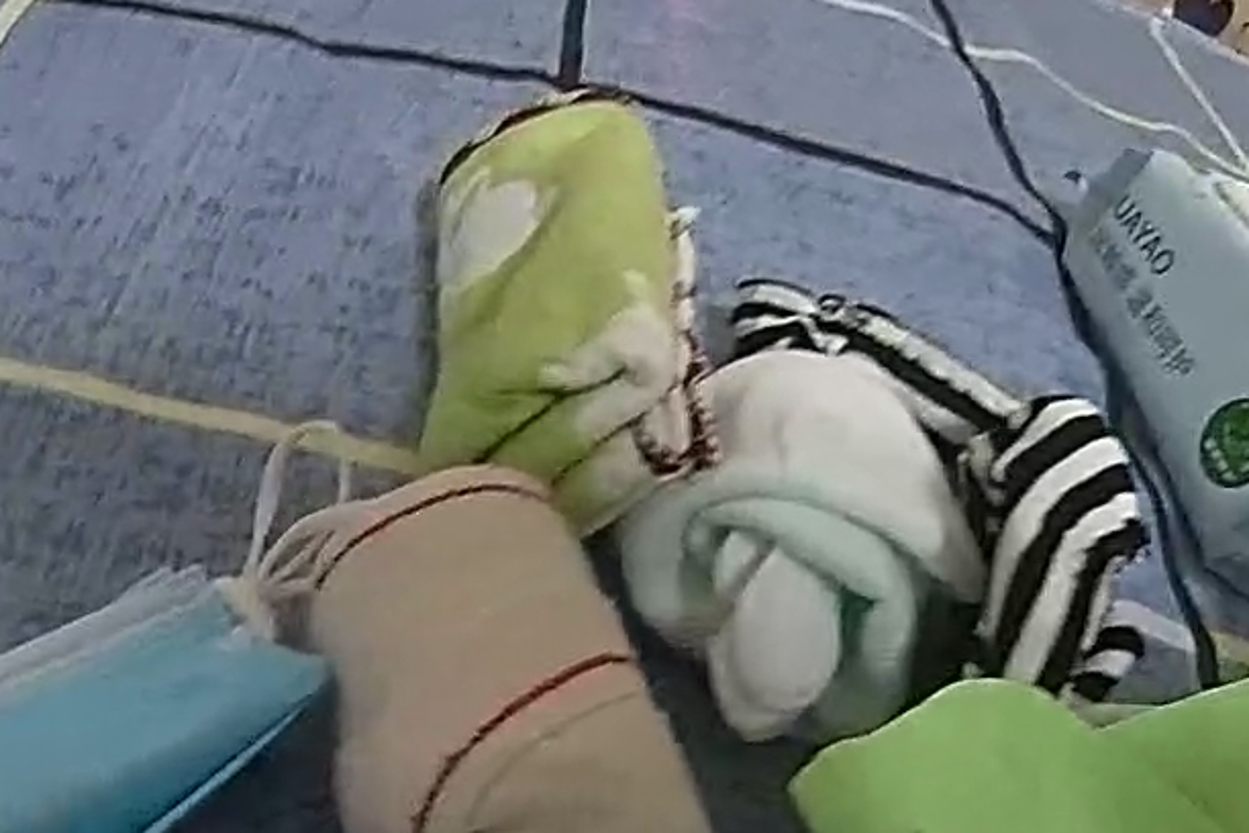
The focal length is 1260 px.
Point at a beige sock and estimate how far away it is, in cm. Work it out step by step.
Location: (507, 752)
Edge pixels: (347, 829), (648, 693)
Size in pixels = sqrt((648 - 347)**2 + (829 - 693)**2) = 330 px
Real size ~ 4.4 cm
Depth = focal length * real size / size in pixels = 1260 * 4.4 / 330 = 16.8 cm
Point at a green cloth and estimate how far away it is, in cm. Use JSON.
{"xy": [564, 354], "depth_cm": 19.8}
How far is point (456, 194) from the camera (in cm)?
26.6
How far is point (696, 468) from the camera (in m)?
0.21
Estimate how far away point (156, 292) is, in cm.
25.3
